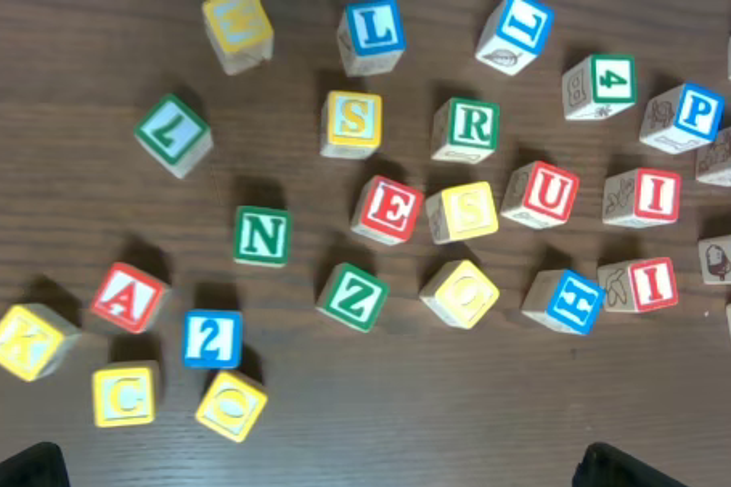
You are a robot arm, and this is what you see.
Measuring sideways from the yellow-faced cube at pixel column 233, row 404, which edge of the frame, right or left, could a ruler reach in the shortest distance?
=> left
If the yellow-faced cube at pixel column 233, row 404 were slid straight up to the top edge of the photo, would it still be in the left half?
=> yes
